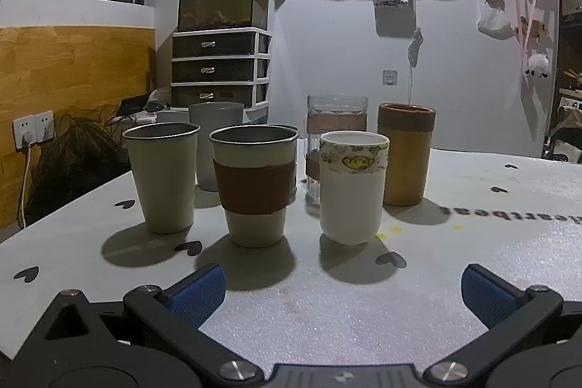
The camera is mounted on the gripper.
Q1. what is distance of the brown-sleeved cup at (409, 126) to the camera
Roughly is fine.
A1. It's roughly 42 centimeters from the lens.

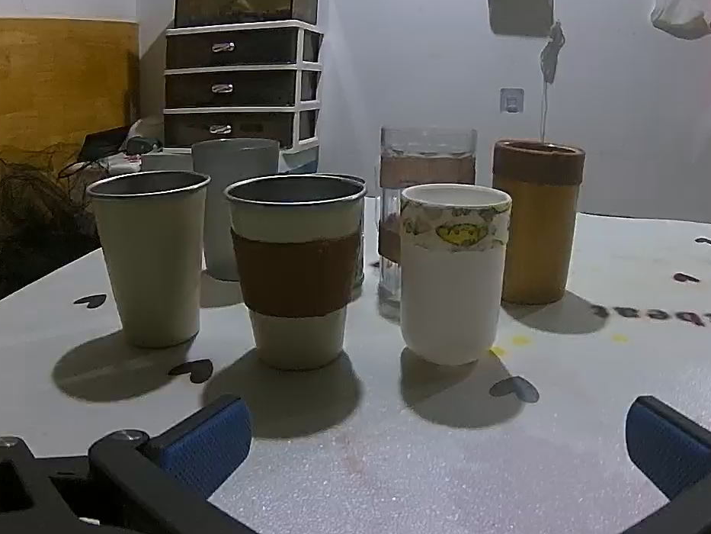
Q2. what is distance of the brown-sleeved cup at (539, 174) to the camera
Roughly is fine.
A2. It's roughly 42 centimeters from the lens.

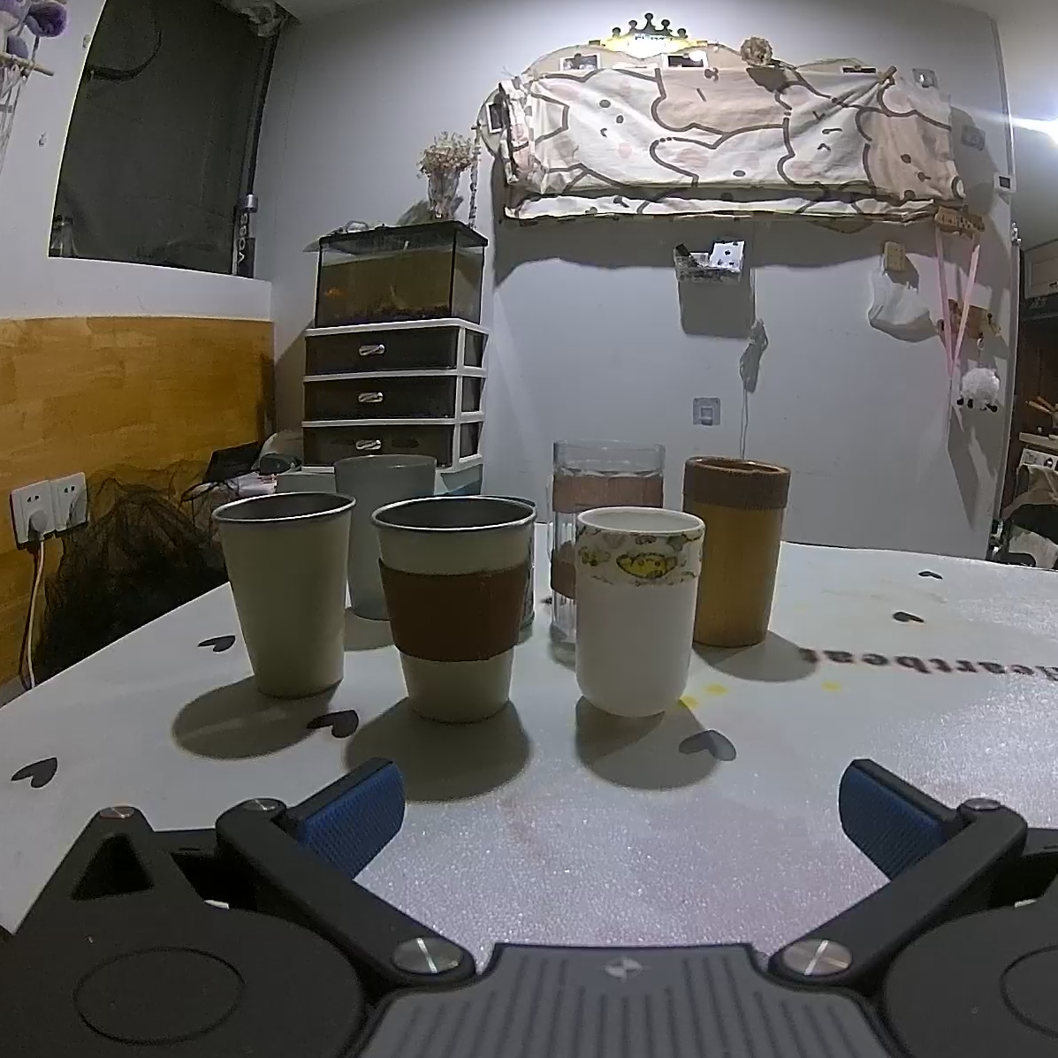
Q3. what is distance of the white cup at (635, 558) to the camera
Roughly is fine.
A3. It's roughly 31 centimeters from the lens.

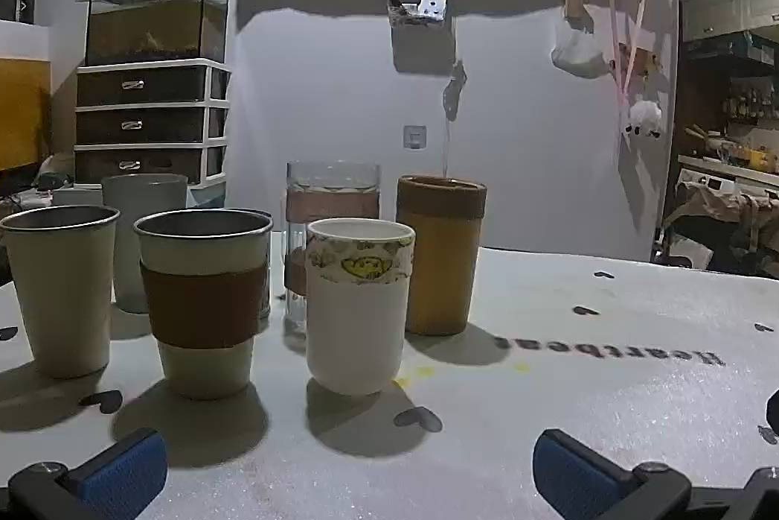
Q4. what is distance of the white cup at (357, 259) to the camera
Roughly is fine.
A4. It's roughly 31 centimeters from the lens.

